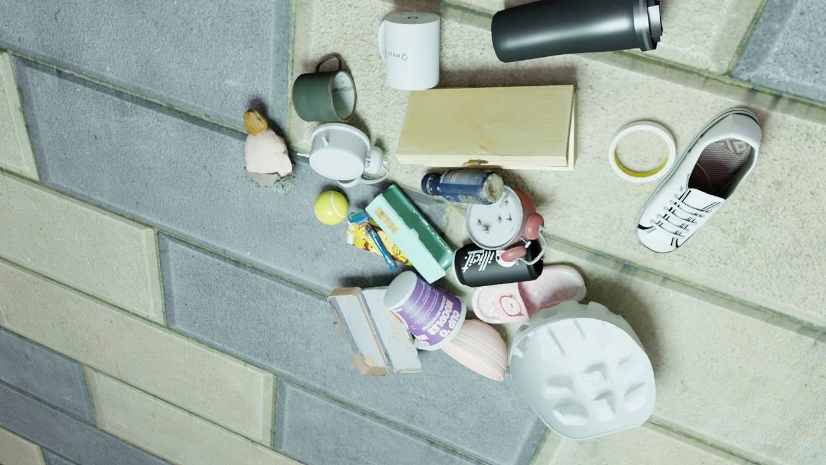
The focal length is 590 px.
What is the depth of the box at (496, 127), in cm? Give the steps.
Edge pixels: (401, 128), (575, 127)
Physical size parallel to the image plane ≈ 26.5 cm
Apparent size = √((575 − 401)² + (128 − 127)²) = 174 px
Depth = focal length × physical size ÷ apparent size = 590 × 26.5 ÷ 174 = 89.9 cm
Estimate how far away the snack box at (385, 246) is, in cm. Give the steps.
Edge pixels: (347, 218), (395, 269)
Physical size parallel to the image plane ≈ 13.6 cm
Apparent size = √((395 − 347)² + (269 − 218)²) = 70 px
Depth = focal length × physical size ÷ apparent size = 590 × 13.6 ÷ 70 = 114.6 cm
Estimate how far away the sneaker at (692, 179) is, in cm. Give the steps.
Edge pixels: (754, 115), (646, 248)
Physical size parallel to the image plane ≈ 24.9 cm
Apparent size = √((754 − 646)² + (248 − 115)²) = 171 px
Depth = focal length × physical size ÷ apparent size = 590 × 24.9 ÷ 171 = 85.9 cm
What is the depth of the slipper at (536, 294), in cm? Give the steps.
Edge pixels: (475, 313), (583, 279)
Physical size parallel to the image plane ≈ 20.9 cm
Apparent size = √((583 − 475)² + (313 − 279)²) = 113 px
Depth = focal length × physical size ÷ apparent size = 590 × 20.9 ÷ 113 = 109.1 cm
